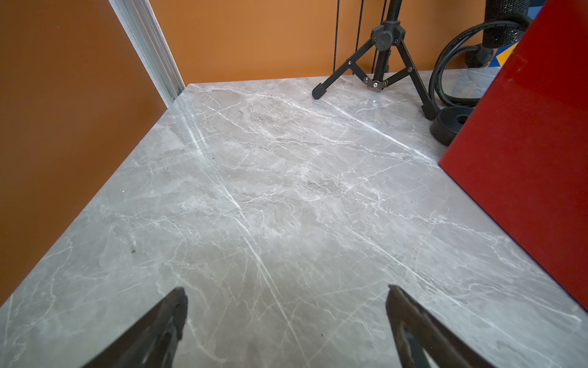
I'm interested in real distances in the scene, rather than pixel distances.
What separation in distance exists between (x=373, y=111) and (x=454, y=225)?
0.605 ft

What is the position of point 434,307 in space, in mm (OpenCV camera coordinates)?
(105, 84, 146)

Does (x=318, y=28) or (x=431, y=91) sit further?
(x=318, y=28)

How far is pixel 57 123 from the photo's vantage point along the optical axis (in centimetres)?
25.0

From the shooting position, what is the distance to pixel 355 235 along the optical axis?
0.186 m

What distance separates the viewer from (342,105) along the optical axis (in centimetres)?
32.8

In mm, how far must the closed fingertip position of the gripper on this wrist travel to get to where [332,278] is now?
81

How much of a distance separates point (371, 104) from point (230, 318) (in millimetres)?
319

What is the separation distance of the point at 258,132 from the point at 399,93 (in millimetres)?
239

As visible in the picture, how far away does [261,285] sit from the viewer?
0.166 metres

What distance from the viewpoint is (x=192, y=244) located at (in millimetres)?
195

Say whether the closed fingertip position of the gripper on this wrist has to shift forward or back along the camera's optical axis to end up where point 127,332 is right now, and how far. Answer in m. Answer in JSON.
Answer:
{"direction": "back", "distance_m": 0.028}

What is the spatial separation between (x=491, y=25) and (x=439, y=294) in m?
0.300

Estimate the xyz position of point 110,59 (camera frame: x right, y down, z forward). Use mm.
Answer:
(-271, -174, 313)

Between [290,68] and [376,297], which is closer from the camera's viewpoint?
[376,297]

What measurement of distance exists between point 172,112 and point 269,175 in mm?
240

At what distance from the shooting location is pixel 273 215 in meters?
0.208

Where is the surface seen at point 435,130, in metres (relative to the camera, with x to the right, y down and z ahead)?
(0.182, -0.058, 0.252)

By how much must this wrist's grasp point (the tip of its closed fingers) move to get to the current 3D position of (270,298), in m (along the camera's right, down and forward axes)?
(-0.014, 0.035, 0.064)

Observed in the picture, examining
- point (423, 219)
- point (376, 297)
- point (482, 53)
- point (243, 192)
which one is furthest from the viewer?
point (482, 53)

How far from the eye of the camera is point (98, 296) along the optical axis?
171 millimetres

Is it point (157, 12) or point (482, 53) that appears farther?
point (157, 12)

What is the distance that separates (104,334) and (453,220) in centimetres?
29.9

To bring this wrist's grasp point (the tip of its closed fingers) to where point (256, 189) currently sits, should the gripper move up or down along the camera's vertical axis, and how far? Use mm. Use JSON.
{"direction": "up", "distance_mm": 42}

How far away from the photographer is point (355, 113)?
310 millimetres

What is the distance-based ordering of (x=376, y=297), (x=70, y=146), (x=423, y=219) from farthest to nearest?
(x=70, y=146), (x=423, y=219), (x=376, y=297)

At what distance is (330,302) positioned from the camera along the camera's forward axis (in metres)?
0.154
